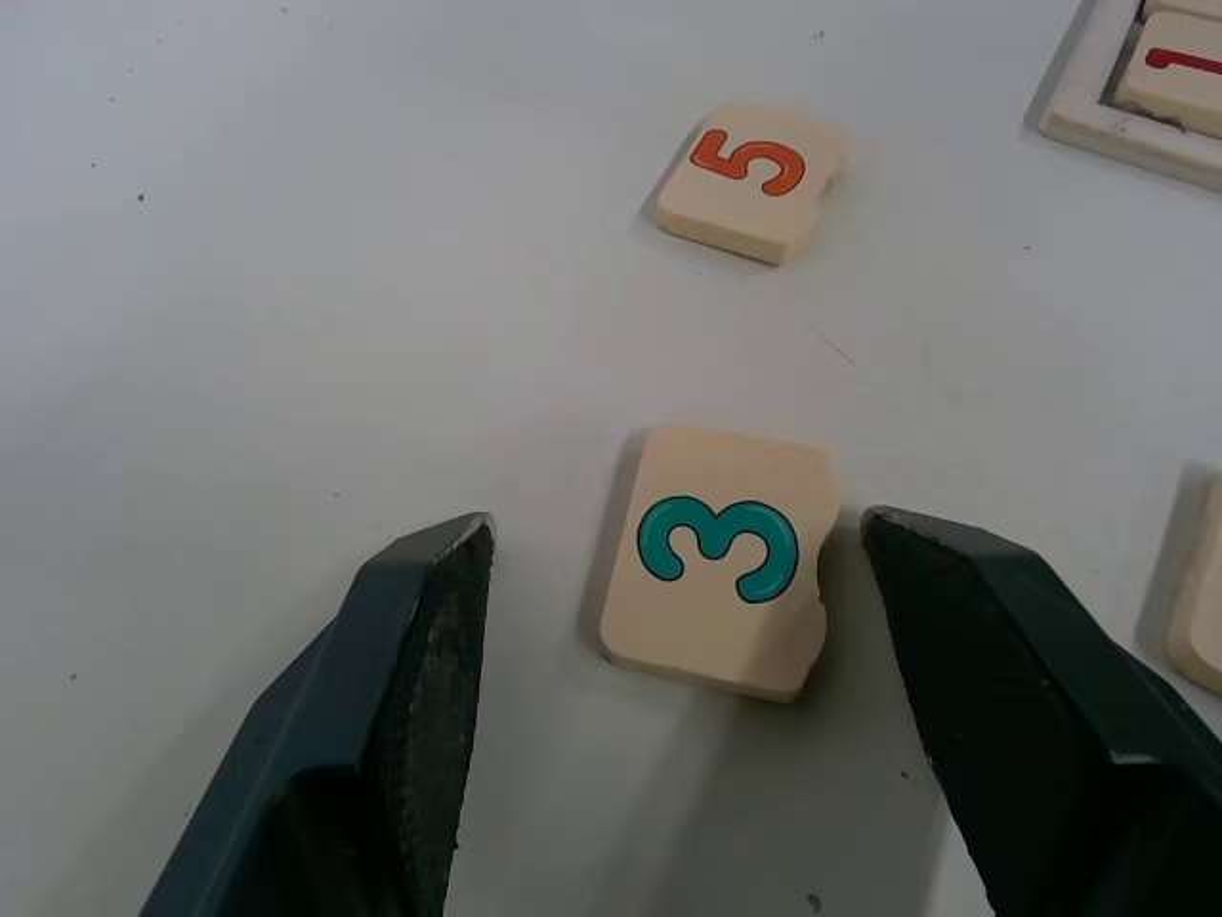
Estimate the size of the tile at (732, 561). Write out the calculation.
Actual size: about 2.6 cm
Opposite edges: (621, 539), (816, 578)
Size in the image = sqrt((816 - 621)^2 + (578 - 539)^2) = 199 px
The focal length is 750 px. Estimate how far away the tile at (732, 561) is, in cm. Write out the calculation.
Distance = focal length * actual size / size in the image = 750 * 2.6 / 199 = 9.8 cm
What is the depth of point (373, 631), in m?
0.063
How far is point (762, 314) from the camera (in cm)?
12.1
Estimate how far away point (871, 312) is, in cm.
12.2
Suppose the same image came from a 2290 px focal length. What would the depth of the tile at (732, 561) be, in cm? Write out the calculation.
Distance = focal length * actual size / size in the image = 2290 * 2.6 / 199 = 29.9 cm
